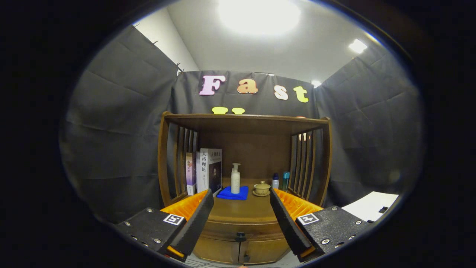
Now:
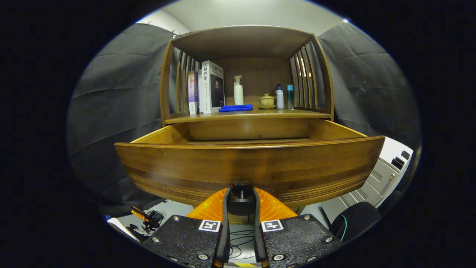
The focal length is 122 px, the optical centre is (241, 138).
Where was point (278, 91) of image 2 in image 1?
[274, 181]
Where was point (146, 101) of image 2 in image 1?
[143, 153]
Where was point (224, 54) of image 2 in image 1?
[224, 130]
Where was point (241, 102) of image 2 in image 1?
[238, 189]
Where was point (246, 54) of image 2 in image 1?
[247, 132]
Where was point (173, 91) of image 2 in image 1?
[170, 148]
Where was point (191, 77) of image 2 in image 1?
[189, 160]
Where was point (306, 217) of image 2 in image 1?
on the gripper
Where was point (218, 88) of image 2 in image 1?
[216, 175]
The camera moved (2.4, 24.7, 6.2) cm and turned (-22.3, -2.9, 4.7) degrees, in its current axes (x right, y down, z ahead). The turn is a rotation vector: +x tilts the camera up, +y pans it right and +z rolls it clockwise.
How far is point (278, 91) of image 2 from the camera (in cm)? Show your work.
Same point in image 1: (274, 181)
Lens distortion: too large to triangulate
Estimated depth ≈ 50.8 cm
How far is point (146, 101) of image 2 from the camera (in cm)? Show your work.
Same point in image 1: (143, 153)
Lens distortion: too large to triangulate
Estimated depth ≈ 73.0 cm
